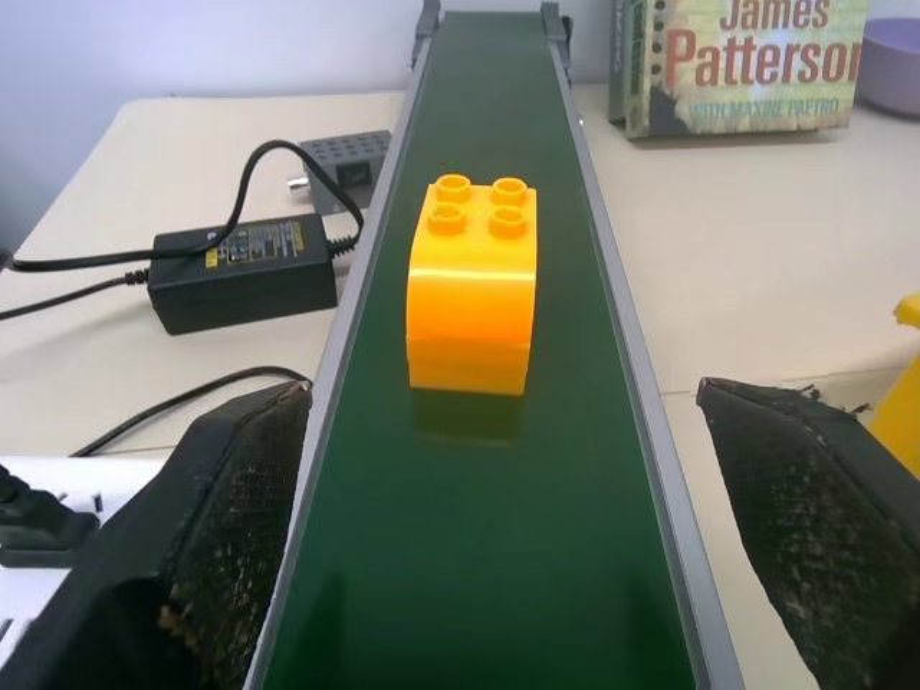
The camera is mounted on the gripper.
Determine whether the yellow-orange block is narrower than 6 centimetres. Reply YES or NO.
YES
How big is the yellow-orange block along its longest side, in cm?
5.5 centimetres
Depth estimate for the yellow-orange block, please. Report lengths in cm.
12.9 centimetres
